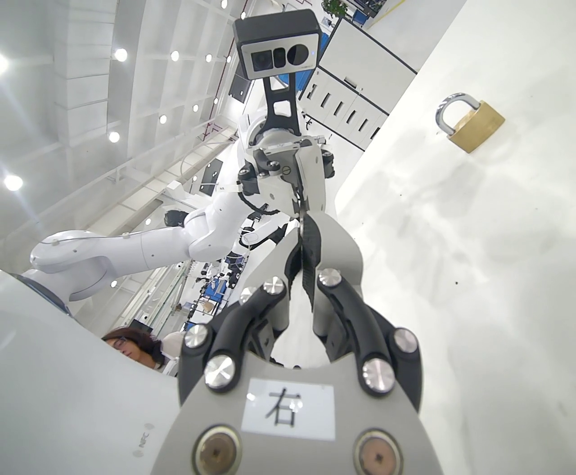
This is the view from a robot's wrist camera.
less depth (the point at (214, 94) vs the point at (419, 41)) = the point at (419, 41)
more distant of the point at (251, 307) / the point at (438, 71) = the point at (438, 71)
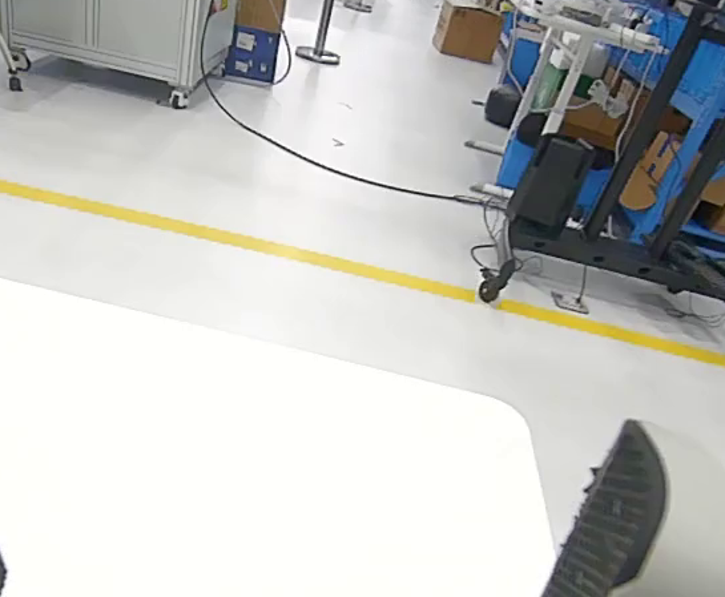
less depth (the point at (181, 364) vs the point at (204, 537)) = the point at (204, 537)
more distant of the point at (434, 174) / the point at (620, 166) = the point at (434, 174)
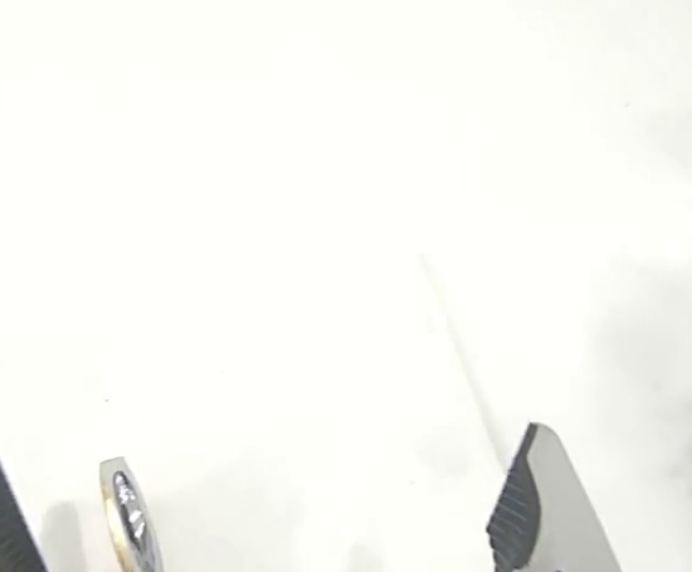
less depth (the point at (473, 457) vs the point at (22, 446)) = the point at (22, 446)
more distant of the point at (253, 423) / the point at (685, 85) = the point at (685, 85)
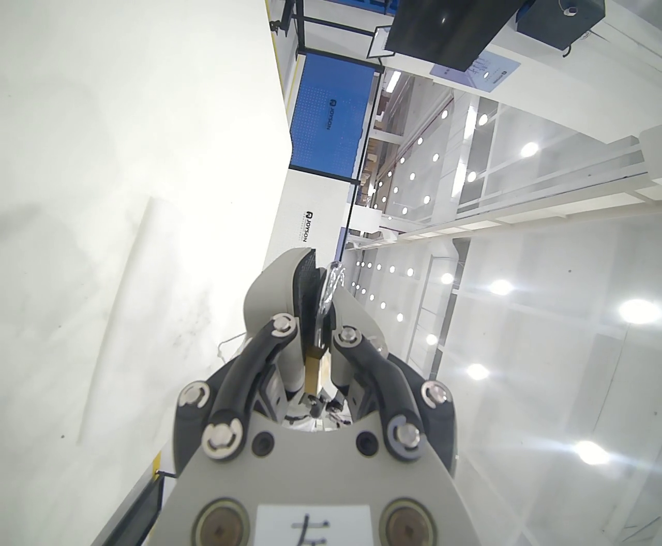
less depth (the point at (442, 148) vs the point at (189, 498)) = the point at (189, 498)
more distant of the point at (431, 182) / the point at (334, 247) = the point at (431, 182)
